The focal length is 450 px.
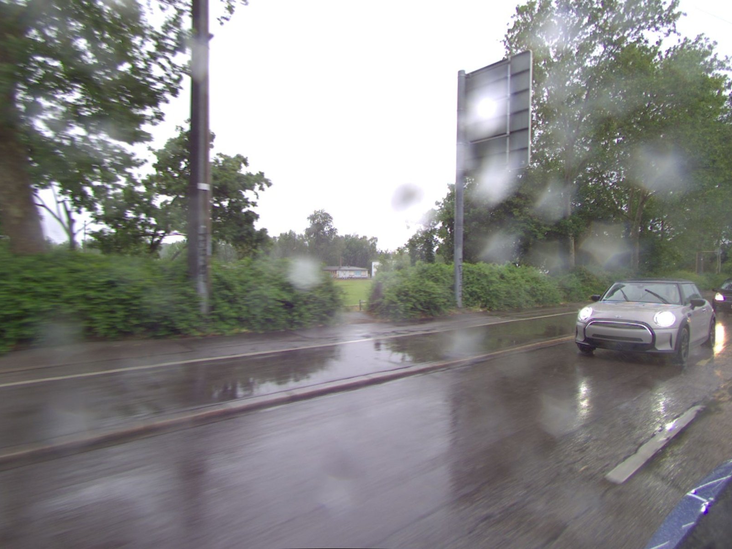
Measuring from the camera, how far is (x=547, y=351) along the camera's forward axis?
8.84 meters

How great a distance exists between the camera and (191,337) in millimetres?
8414

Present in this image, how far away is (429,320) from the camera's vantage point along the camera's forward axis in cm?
1353

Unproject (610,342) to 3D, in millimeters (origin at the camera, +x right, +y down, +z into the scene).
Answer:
(4286, 1151, 8323)

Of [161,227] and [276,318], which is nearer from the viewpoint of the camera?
[276,318]

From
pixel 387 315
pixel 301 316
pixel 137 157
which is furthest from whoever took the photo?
pixel 387 315

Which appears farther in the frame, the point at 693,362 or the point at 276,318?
the point at 276,318

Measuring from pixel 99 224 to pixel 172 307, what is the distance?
732 centimetres

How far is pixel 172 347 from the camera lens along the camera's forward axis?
7.46 meters

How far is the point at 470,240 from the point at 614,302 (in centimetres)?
1680

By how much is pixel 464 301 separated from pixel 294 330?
7.63 m

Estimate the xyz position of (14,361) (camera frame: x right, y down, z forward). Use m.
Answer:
(-4.90, 1.17, 6.04)

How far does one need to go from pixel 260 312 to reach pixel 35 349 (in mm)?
4097

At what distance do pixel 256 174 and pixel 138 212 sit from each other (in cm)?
480

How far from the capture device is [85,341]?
728 centimetres

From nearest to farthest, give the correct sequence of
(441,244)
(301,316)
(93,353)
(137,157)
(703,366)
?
(93,353) < (703,366) < (137,157) < (301,316) < (441,244)

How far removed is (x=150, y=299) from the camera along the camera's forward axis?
25.2ft

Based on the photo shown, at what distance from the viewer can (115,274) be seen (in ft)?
25.1

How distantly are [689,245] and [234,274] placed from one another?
42.5 meters

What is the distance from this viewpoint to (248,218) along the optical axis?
1627 cm

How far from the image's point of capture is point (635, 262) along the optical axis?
3219cm

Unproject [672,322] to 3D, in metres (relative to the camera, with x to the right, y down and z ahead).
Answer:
(5.13, 0.78, 7.99)

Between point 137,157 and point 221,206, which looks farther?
point 221,206
